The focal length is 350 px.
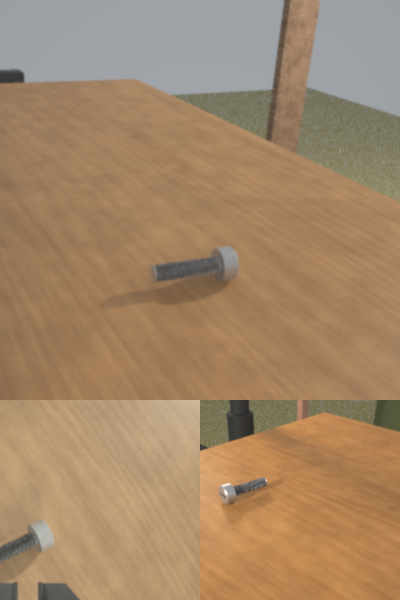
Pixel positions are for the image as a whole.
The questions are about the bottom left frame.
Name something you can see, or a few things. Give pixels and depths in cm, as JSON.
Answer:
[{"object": "bolt", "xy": [33, 539], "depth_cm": 41.2}]

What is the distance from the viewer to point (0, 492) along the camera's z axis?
43.5 cm

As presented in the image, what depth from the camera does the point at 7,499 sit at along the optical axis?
0.437m

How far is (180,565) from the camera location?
0.519 meters

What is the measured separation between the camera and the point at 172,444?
0.569 m

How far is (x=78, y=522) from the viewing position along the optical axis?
18.43 inches

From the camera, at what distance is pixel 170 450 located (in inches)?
22.18

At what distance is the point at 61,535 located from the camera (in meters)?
0.454
